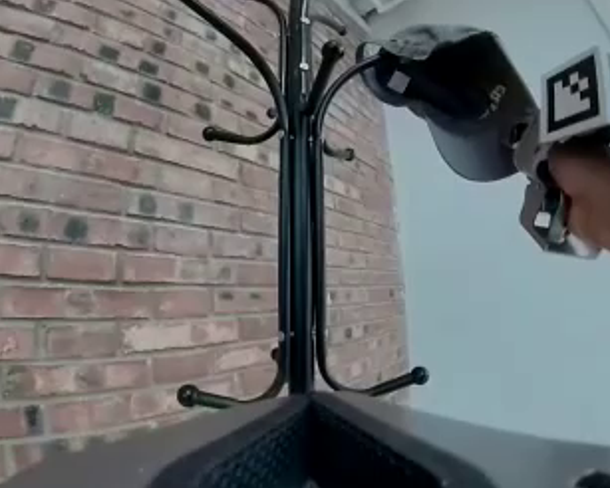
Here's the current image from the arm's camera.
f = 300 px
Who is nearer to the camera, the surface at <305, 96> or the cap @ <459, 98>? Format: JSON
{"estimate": "cap @ <459, 98>"}
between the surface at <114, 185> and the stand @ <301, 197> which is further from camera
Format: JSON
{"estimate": "surface at <114, 185>"}
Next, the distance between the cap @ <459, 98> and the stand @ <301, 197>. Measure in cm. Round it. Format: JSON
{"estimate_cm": 21}
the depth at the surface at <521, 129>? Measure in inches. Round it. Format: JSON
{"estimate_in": 11}
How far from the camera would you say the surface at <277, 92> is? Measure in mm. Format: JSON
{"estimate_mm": 366}
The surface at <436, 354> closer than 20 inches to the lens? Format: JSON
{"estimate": false}
